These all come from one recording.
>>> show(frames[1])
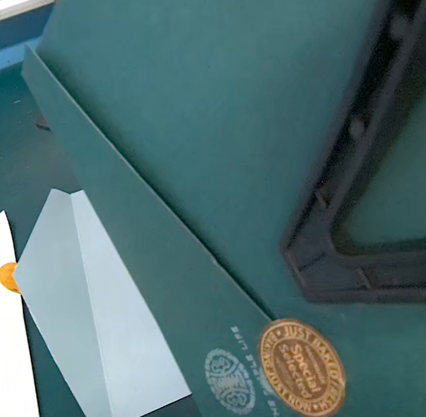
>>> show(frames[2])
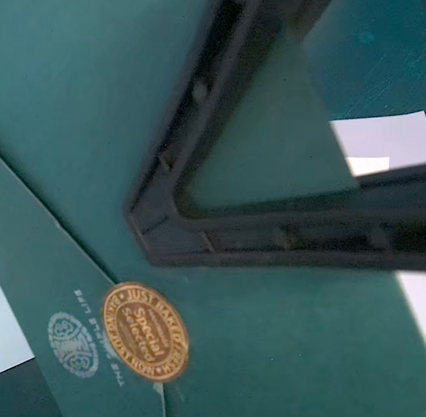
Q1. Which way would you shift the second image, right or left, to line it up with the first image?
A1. Right

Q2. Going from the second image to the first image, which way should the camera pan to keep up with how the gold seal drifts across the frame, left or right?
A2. Right

